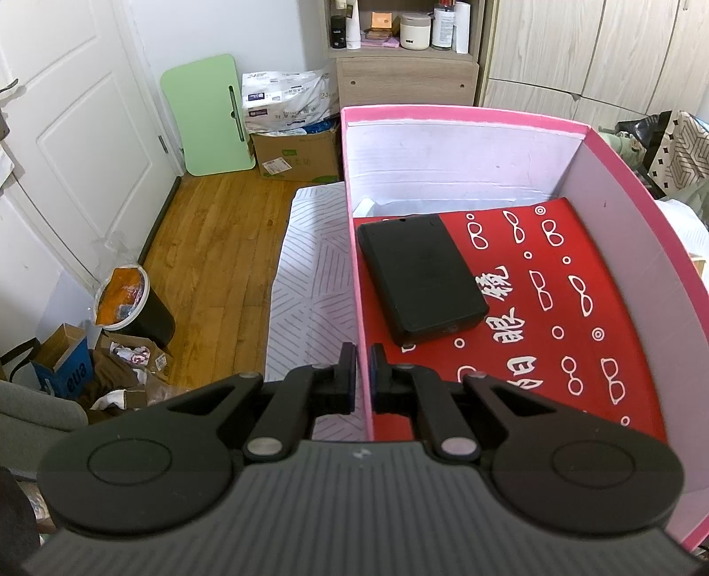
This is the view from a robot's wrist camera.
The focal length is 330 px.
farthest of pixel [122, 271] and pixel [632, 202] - pixel [122, 271]
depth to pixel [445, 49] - 89.2 cm
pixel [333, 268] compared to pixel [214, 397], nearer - pixel [214, 397]
